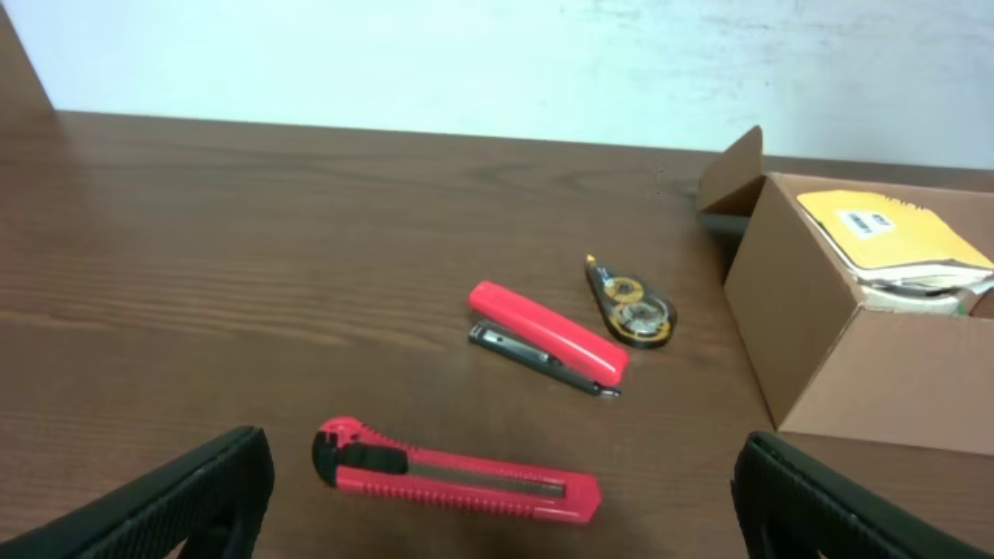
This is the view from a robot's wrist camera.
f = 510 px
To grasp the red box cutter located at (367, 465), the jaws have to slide left.
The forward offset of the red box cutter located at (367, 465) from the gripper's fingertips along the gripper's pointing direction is 11cm.
